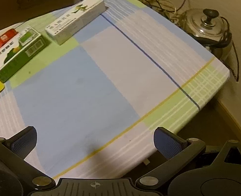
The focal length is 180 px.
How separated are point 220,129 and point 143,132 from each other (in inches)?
38.07

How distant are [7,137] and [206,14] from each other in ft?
1.996

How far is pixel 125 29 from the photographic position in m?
0.323

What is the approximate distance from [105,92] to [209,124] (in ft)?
3.130

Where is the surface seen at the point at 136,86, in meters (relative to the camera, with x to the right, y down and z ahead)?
(0.024, -0.016, 0.269)

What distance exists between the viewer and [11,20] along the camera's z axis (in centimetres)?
35.0

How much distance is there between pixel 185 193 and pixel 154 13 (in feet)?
1.154

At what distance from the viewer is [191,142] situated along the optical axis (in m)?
0.091

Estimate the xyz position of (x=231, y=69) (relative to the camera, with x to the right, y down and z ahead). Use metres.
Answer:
(0.468, -0.109, 0.654)

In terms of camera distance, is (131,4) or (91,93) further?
(131,4)

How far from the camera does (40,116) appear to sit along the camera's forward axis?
0.847ft

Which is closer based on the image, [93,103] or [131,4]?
[93,103]

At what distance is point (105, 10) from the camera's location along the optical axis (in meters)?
0.353

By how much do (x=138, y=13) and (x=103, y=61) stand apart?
0.444ft

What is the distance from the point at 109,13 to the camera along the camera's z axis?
1.137 feet

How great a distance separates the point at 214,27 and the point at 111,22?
0.390 meters

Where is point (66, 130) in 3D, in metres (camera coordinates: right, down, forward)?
(-0.074, 0.046, 0.246)

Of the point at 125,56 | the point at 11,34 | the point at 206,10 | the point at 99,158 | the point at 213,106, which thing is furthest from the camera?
the point at 213,106

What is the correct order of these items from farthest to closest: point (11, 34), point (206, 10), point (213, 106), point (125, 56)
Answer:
point (213, 106) → point (206, 10) → point (11, 34) → point (125, 56)

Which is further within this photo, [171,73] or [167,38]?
[167,38]

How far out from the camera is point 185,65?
278mm

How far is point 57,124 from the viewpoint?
25.1 centimetres

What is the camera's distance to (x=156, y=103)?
255 millimetres
